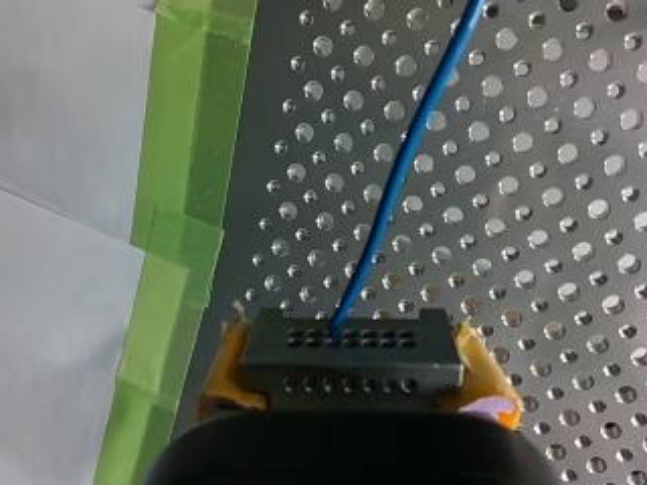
Point (555, 415) is how far from point (538, 245)?
[A] 17.0 centimeters [B] 24.0 centimeters [C] 8.6 centimeters [D] 12.1 centimeters
Answer: [C]
what is distance of point (472, 122) to the camera
[A] 27.6 centimeters [B] 41.8 centimeters [C] 18.2 centimeters [D] 12.0 centimeters
Answer: [A]
What's the z-distance of point (538, 245) from the camera?
[A] 14.4 centimeters [B] 54.2 centimeters [C] 27.9 centimeters
Answer: [C]
